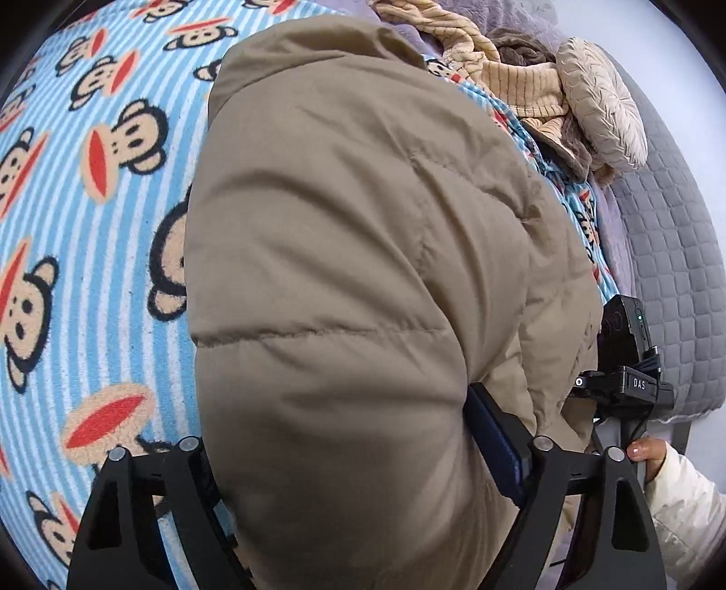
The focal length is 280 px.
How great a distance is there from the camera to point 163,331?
119mm

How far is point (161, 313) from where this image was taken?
12.1cm

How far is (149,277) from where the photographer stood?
0.12 metres

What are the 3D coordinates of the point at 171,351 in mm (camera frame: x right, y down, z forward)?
(-103, 22, 120)

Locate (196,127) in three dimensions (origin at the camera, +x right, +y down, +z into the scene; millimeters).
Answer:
(-124, -133, 144)

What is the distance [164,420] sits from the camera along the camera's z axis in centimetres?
11.0

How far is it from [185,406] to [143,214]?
0.379ft

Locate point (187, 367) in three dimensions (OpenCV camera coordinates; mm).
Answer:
(-94, 31, 123)

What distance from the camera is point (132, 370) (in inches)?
4.16

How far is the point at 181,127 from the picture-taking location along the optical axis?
138 mm

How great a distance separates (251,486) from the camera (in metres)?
0.06

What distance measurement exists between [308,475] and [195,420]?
0.10m

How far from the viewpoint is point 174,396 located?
0.12m

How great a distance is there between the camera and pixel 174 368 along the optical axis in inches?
4.69

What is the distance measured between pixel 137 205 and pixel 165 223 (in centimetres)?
2.7

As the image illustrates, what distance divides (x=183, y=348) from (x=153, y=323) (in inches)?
0.89
